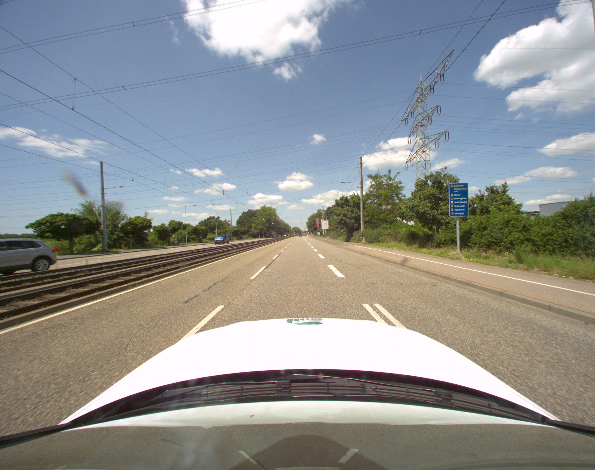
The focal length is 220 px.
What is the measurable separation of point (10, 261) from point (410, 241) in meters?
24.3

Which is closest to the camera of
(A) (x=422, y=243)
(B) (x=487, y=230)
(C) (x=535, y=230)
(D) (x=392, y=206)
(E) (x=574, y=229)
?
(E) (x=574, y=229)

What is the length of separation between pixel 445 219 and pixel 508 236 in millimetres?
3823

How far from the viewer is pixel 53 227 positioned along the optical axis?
75.0ft

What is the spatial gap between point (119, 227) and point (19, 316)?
35.8 m

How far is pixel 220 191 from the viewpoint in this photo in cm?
2929

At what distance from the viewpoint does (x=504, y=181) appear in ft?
89.9

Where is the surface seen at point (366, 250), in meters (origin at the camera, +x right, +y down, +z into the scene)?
(5.12, 1.34, 17.46)

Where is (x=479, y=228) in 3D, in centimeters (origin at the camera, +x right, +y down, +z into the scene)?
(984, -29, 1232)

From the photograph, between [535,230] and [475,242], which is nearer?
[535,230]

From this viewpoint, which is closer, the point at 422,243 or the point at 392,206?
the point at 422,243

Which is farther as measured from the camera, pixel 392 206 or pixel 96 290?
pixel 392 206

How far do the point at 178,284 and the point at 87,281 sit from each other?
12.6 feet

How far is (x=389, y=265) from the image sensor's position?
1039cm

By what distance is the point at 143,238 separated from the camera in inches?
1431

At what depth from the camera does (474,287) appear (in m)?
6.01

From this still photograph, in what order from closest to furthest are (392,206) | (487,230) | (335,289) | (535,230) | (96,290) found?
(335,289)
(96,290)
(535,230)
(487,230)
(392,206)

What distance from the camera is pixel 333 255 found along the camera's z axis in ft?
49.8

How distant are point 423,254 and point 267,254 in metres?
10.6

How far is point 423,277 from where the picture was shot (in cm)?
761

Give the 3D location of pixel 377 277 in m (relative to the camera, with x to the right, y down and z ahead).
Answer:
(2.53, 1.46, 7.44)

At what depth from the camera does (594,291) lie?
4.98 metres

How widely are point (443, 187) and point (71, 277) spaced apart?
2102 centimetres
